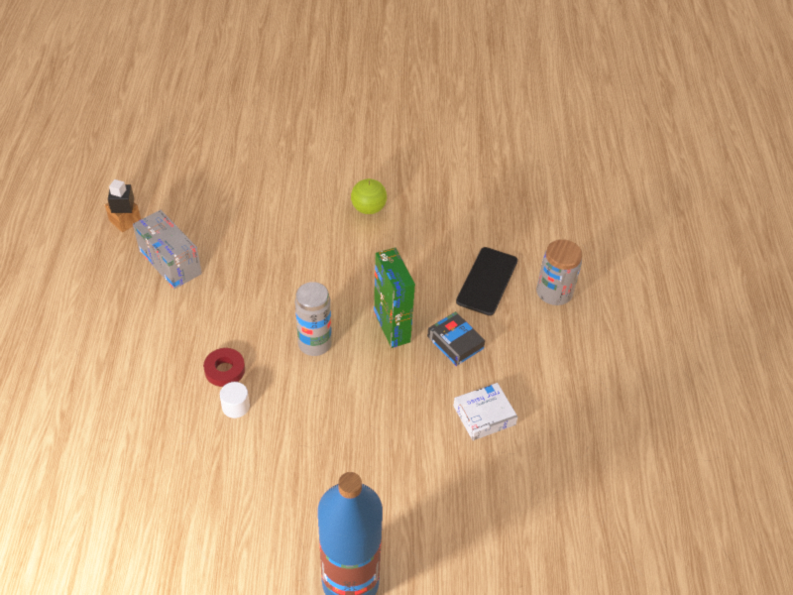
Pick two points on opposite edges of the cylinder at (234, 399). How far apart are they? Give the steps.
Actual span ≈ 5.7 cm
Opposite edges: (232, 383), (237, 416)
Span in the image = √((237 - 232)² + (416 - 383)²) = 33 px
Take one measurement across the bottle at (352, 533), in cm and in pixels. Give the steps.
Actual span ≈ 8.2 cm
Opposite edges: (319, 533), (381, 533)
Span in the image = 381 - 319 = 62 px
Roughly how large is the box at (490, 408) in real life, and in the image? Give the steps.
Actual span ≈ 9.0 cm
Opposite edges: (461, 420), (508, 402)
Span in the image = √((508 - 461)² + (420 - 402)²) = 50 px
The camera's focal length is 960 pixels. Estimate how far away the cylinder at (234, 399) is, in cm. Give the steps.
Distance = focal length · actual span / span in the image = 960 · 5.7 / 33 = 165.8 cm
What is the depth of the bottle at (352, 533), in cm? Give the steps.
Distance = focal length · actual span / span in the image = 960 · 8.2 / 62 = 127.0 cm
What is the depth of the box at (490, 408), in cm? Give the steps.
Distance = focal length · actual span / span in the image = 960 · 9.0 / 50 = 172.8 cm
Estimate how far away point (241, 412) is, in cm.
164.2
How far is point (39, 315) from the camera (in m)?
1.777
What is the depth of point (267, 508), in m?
1.546
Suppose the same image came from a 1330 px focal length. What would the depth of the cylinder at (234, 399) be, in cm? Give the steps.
Distance = focal length · actual span / span in the image = 1330 · 5.7 / 33 = 229.7 cm
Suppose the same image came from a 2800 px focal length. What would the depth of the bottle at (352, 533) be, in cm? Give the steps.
Distance = focal length · actual span / span in the image = 2800 · 8.2 / 62 = 370.3 cm
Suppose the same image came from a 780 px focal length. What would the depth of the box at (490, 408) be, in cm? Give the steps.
Distance = focal length · actual span / span in the image = 780 · 9.0 / 50 = 140.4 cm
